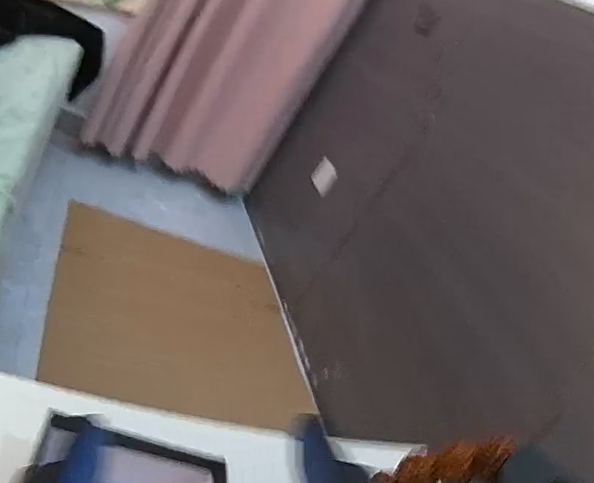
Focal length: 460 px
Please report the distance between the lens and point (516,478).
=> ~129 mm
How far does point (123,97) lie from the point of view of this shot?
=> ~1413 mm
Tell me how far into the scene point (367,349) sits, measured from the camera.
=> ~1063 mm
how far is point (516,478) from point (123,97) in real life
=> ~1548 mm
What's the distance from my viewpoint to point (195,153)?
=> ~1679 mm
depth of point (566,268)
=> ~725 mm
